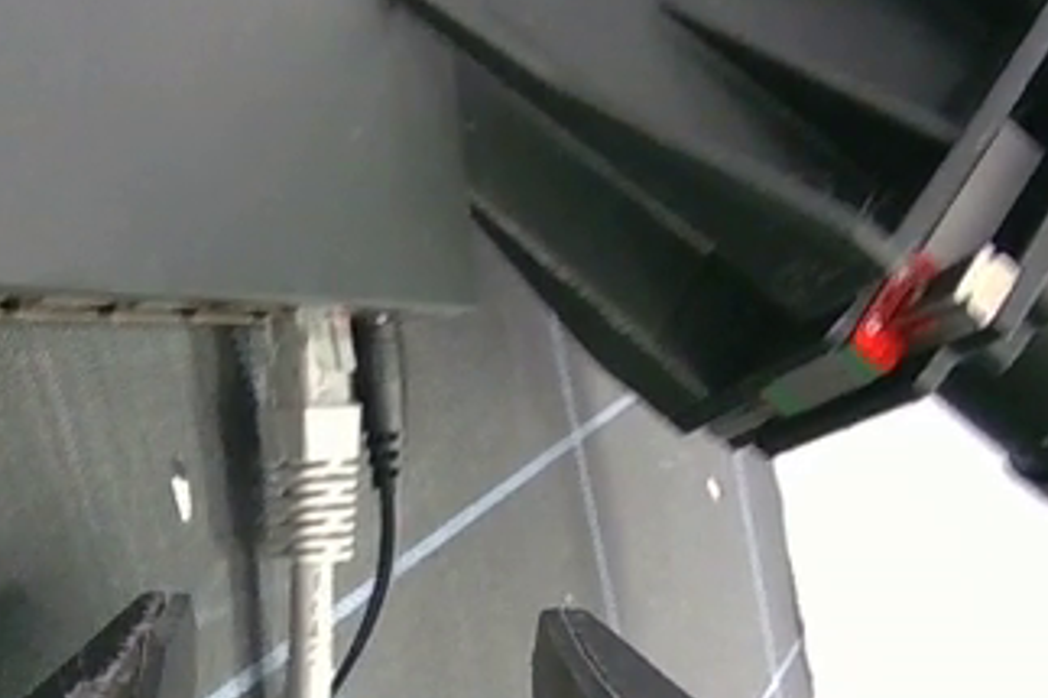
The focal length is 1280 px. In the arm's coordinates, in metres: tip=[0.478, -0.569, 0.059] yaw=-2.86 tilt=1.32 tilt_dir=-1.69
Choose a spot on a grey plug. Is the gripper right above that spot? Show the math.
Grey plug: pixel (300, 459)
Going straight down, the gripper lands at: (151, 652)
Offset right in the image ≈ 0.017 m
Offset up in the image ≈ 0.029 m
Image right, in the arm's axes = (cos(yaw), sin(yaw)) = (cos(-2.86), sin(-2.86)) = (-0.961, -0.278)
Image up, in the arm's axes = (-sin(yaw), cos(yaw)) = (0.278, -0.961)
Move = offset right × image right + offset up × image up = 0.017 × (-0.961, -0.278) + 0.029 × (0.278, -0.961) = (-0.008, -0.033) m
New position = tip + move = (0.478, -0.569) + (-0.008, -0.033) = (0.470, -0.602) m
Length of the move = √((-0.008)² + (-0.033)²) = 0.034 m
Lined up (within 0.02 m)? 0.034 ≥ 0.02, so no
